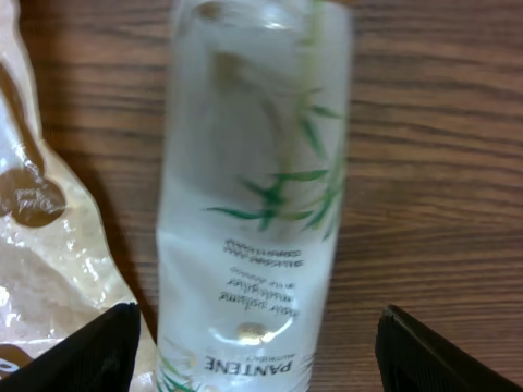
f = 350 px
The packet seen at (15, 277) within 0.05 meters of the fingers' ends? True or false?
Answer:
False
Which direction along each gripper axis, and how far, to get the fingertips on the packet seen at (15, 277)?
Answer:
Left by 0.101 meters, down by 0.022 meters, forward by 0.047 meters
